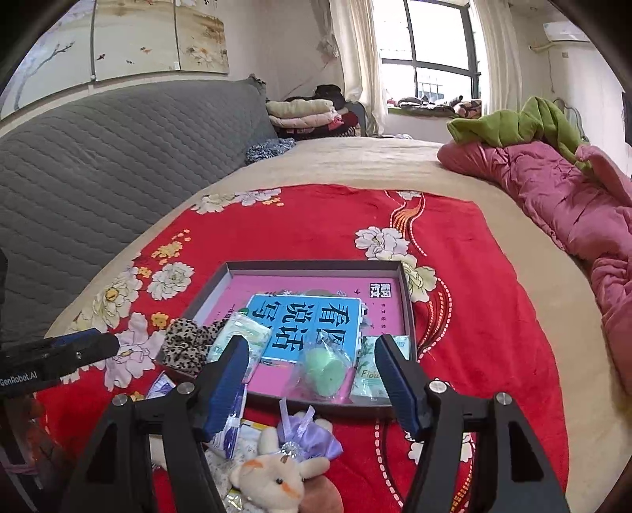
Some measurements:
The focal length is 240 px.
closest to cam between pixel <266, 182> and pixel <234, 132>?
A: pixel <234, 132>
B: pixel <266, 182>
B
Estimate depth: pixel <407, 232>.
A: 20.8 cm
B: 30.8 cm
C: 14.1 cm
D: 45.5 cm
D
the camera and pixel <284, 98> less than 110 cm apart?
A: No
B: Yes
A
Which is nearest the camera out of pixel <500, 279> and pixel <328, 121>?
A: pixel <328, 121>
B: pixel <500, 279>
B
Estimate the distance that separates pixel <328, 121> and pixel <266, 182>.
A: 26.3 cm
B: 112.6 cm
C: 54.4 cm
B
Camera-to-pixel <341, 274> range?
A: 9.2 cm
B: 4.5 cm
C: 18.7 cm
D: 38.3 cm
D
